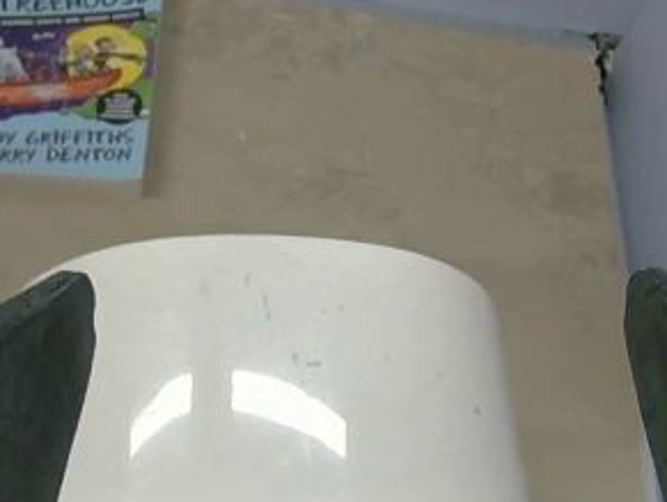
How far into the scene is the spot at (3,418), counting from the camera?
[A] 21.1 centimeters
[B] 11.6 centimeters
[B]

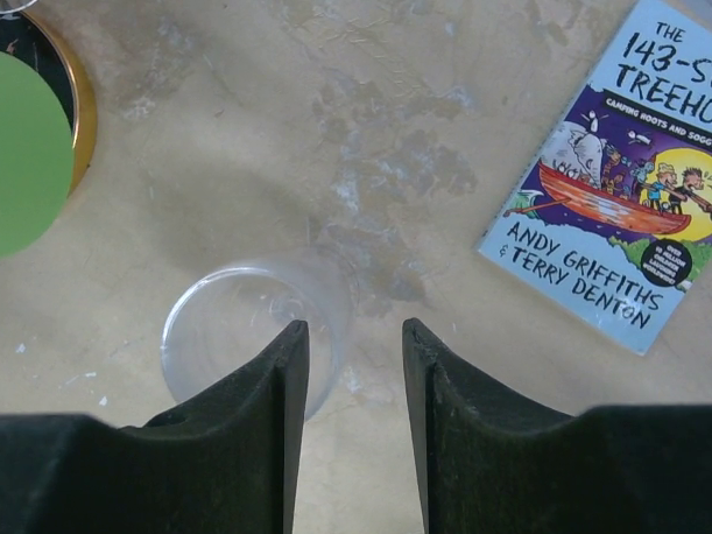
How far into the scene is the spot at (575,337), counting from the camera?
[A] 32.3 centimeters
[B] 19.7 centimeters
[A]

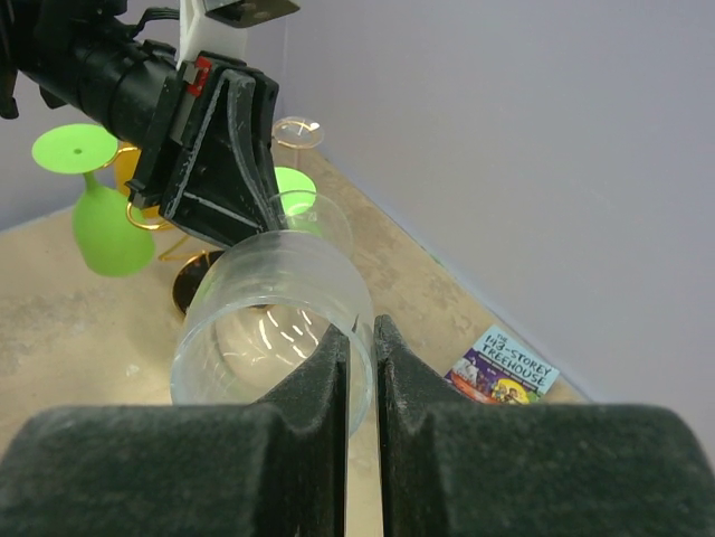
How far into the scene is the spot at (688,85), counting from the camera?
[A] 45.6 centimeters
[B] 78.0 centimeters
[A]

